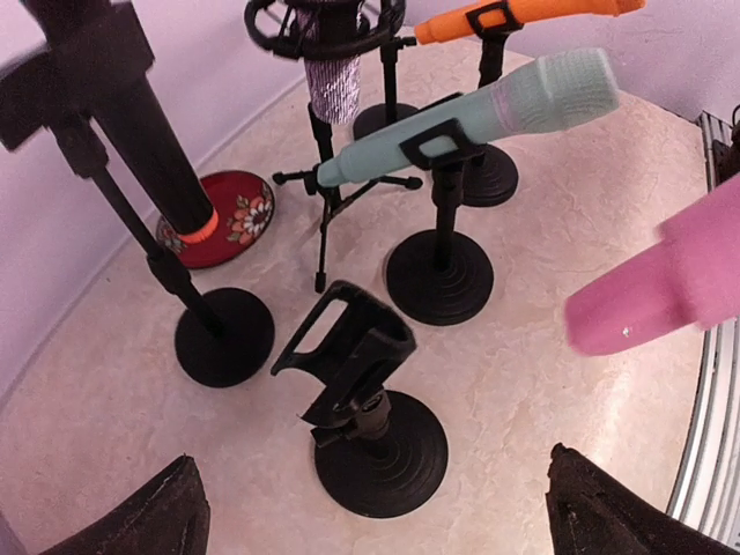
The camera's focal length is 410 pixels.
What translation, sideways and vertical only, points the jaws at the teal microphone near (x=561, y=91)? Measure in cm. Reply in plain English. Adjust 9.8 cm to the right and 9.4 cm up.
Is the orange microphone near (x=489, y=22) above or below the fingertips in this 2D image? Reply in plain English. The orange microphone near (x=489, y=22) appears above the fingertips in the 2D image.
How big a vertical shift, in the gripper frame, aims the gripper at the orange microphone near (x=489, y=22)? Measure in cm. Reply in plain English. 16.1 cm up in the wrist view.
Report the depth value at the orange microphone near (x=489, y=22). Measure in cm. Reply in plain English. It's roughly 31.8 cm from the lens.
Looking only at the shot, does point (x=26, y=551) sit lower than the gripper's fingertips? Yes.
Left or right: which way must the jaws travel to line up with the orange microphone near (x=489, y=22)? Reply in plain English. The answer is right.
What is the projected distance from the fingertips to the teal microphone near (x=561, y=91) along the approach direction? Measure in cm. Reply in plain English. 14.3 cm.
